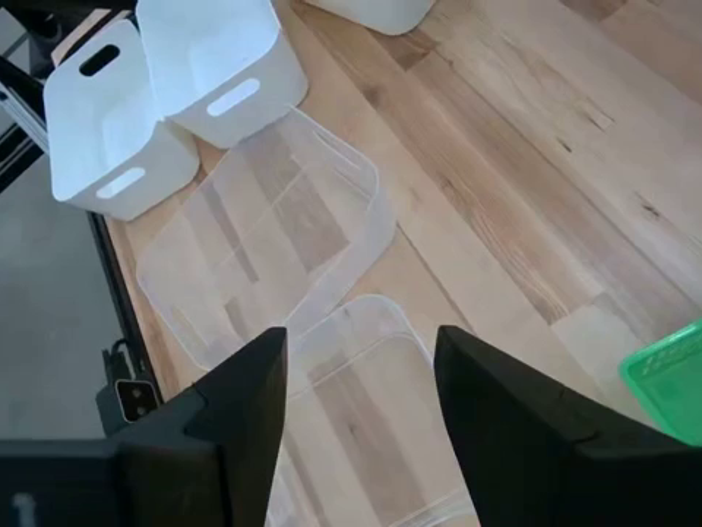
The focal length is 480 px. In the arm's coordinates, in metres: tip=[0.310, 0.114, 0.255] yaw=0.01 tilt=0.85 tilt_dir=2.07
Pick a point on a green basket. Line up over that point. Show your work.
Green basket: pixel (701, 378)
Spot straight below the gripper: (518, 416)
Offset right in the picture ~ 0.107 m
Offset up in the picture ~ 0.019 m
Picture right, in the arm's axes = (cos(yaw), sin(yaw)) = (cos(0.01), sin(0.01)) = (1.000, 0.010)
Picture up, in the arm's axes = (-sin(yaw), cos(yaw)) = (-0.010, 1.000)
Move = offset right * picture right + offset up * picture up = 0.107 * (1.000, 0.010) + 0.019 * (-0.010, 1.000) = (0.107, 0.020) m
Target = tip + move = (0.310, 0.114) + (0.107, 0.020) = (0.417, 0.134) m
Length of the move = sqrt(0.107**2 + 0.020**2) = 0.109 m
Lined up before the move (within 0.02 m)? 0.109 >= 0.02, so no
